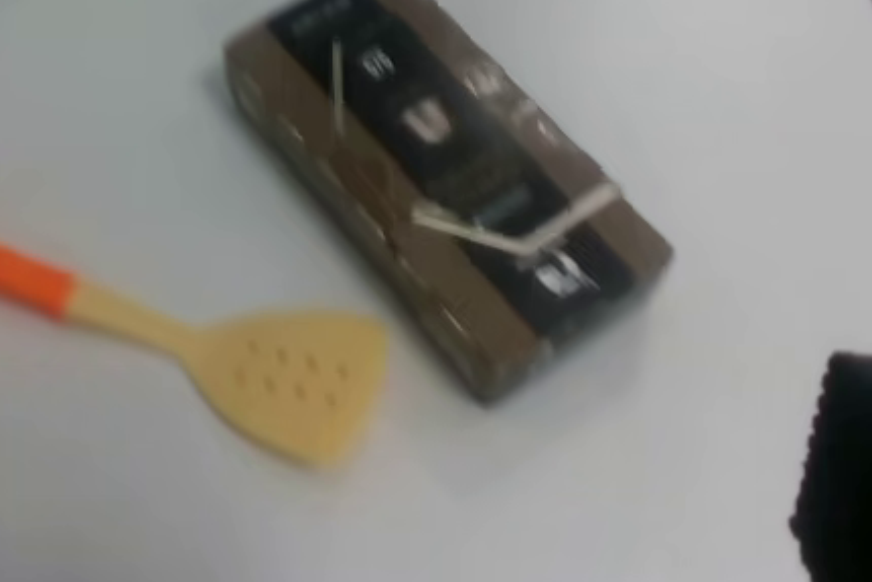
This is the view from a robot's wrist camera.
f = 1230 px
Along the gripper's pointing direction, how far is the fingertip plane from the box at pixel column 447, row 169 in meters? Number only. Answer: 0.246
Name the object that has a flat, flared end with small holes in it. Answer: It is a slotted spatula.
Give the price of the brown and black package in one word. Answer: Unknown
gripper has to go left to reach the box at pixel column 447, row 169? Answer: Nope.
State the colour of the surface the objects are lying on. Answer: Light grey
